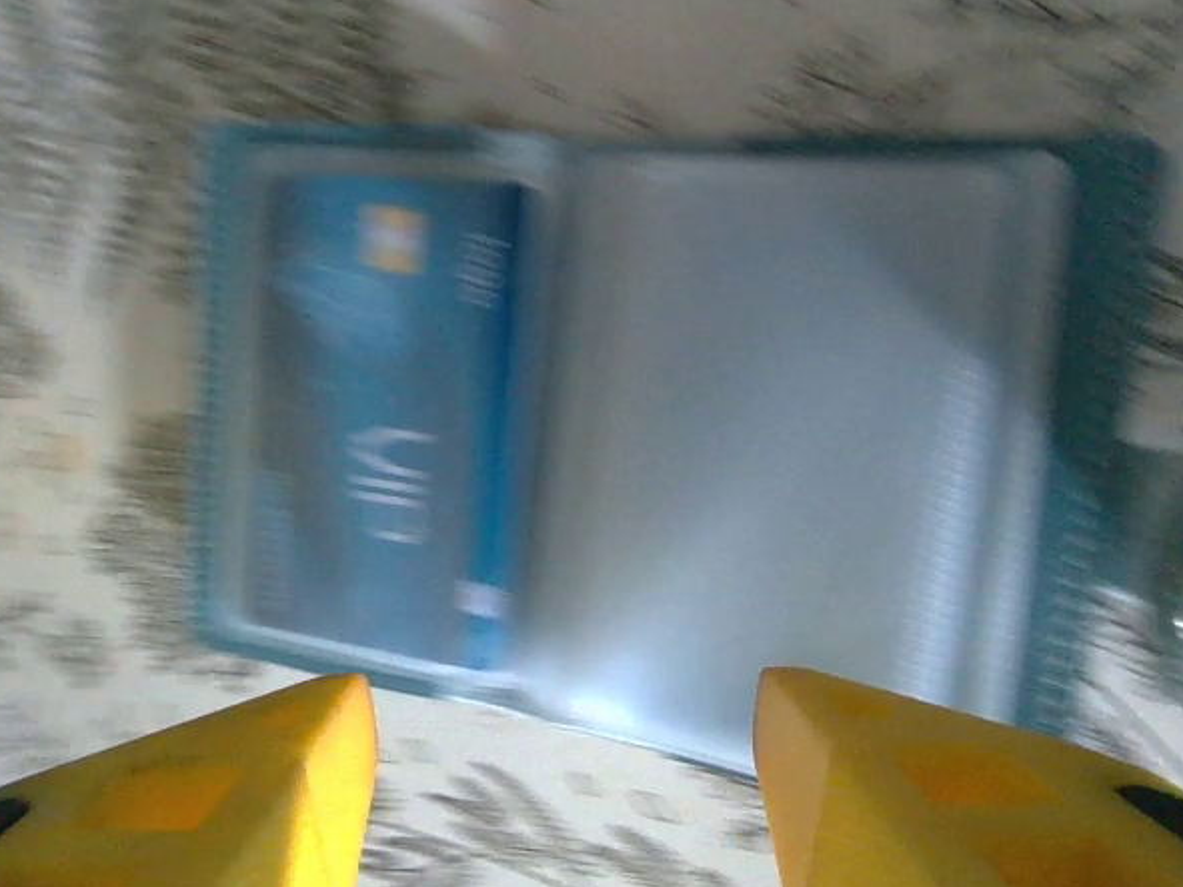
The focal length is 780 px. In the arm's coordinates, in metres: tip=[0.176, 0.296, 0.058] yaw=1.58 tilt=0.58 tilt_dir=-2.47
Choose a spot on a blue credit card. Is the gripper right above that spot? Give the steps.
Blue credit card: at (393, 271)
Where the gripper would land: (647, 633)
Offset right in the picture ≈ -0.043 m
Offset up in the picture ≈ 0.061 m
Picture right, in the arm's axes = (cos(yaw), sin(yaw)) = (cos(1.58), sin(1.58)) = (-0.009, 1.000)
Picture up, in the arm's axes = (-sin(yaw), cos(yaw)) = (-1.000, -0.009)
Move = offset right · picture right + offset up · picture up = -0.043 · (-0.009, 1.000) + 0.061 · (-1.000, -0.009) = (-0.061, -0.044) m
New position = tip + move = (0.176, 0.296) + (-0.061, -0.044) = (0.115, 0.252) m
Length of the move = √((-0.061)² + (-0.044)²) = 0.075 m
Lined up (within 0.02 m)? 0.075 ≥ 0.02, so no
